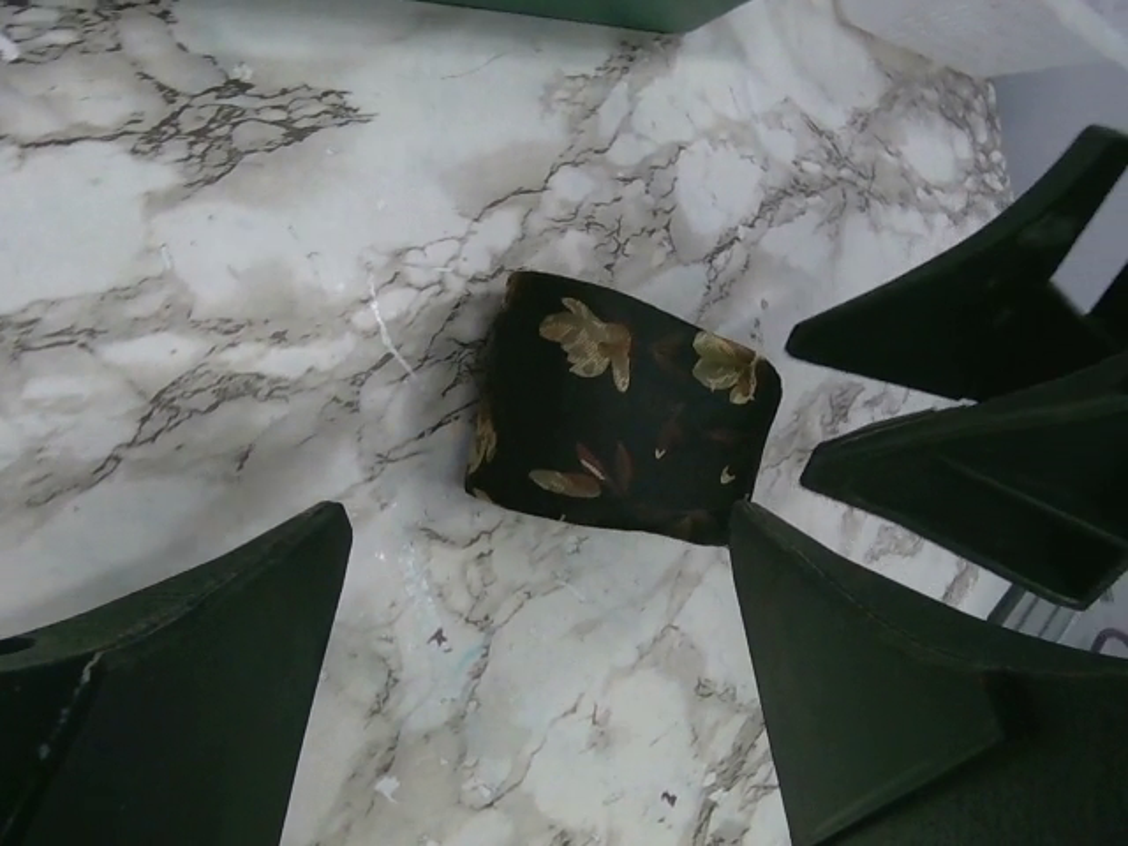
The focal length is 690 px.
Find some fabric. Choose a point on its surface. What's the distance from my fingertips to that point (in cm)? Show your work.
Where the fingertips would meet: at (538, 519), depth ≈ 14.9 cm
Fabric: at (624, 418), depth ≈ 20.1 cm
Forward = object depth − fingertip depth = 20.1 − 14.9 = 5.2 cm
Right of the fingertips ≈ 2.3 cm
Down from the fingertips ≈ -2.3 cm
Straight-line distance = √(forward² + right² + down²) = √(5.2² + 2.3² + (-2.3)²) = 6.1 cm
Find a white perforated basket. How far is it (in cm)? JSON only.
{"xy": [977, 36], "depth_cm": 41.6}
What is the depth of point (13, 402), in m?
0.161
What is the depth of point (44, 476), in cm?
16.4
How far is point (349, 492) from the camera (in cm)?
21.0
